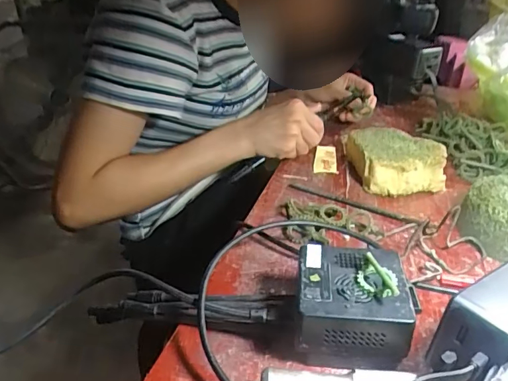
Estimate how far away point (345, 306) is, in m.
0.302
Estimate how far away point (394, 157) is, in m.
0.525
